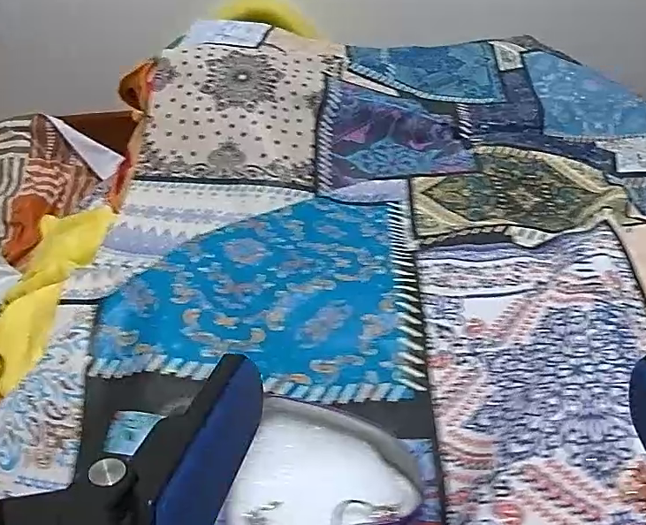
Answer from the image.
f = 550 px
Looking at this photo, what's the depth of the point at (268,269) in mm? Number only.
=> 407
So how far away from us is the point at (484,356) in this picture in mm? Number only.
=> 343
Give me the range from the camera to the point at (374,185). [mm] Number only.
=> 559
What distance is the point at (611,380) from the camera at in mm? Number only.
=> 270
